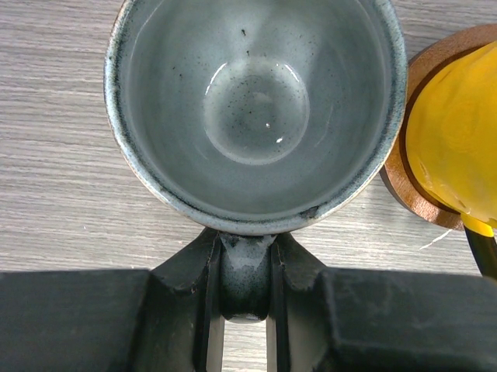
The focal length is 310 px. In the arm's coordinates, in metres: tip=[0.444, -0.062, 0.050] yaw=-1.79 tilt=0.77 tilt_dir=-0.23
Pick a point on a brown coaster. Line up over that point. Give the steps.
Brown coaster: at (397, 176)
Going straight down, the gripper lands at: (244, 221)
Offset right in the picture ≈ 0.084 m
Offset up in the picture ≈ 0.022 m
Picture right, in the arm's axes = (cos(yaw), sin(yaw)) = (cos(-1.79), sin(-1.79)) = (-0.217, -0.976)
Picture up, in the arm's axes = (-sin(yaw), cos(yaw)) = (0.976, -0.217)
Move = offset right * picture right + offset up * picture up = 0.084 * (-0.217, -0.976) + 0.022 * (0.976, -0.217) = (0.003, -0.087) m
New position = tip + move = (0.444, -0.062) + (0.003, -0.087) = (0.447, -0.149) m
Length of the move = sqrt(0.003^2 + (-0.087)^2) = 0.087 m
Lined up before the move (within 0.02 m)? 0.087 >= 0.02, so no
